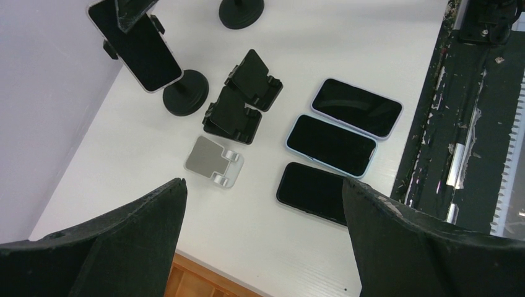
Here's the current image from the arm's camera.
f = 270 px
1. What distance along the pointing axis separates the jaws from the small black stand located at <232, 120>? A rough figure will do. Don't use digits.
two hundred seventy-four millimetres
2. Is the separation between the phone located at <361, 109> and the tool tip below 300 millimetres? Yes or no?
no
3. How far is the light blue case located at <338, 125> from the end of the gripper fingers? A rough figure will do. Don't use digits.
three hundred sixty-three millimetres
4. Where does the small black stand located at <232, 120> sit laterally compared with the fingertips? A rough figure will do. Don't use digits.
sixty millimetres to the left
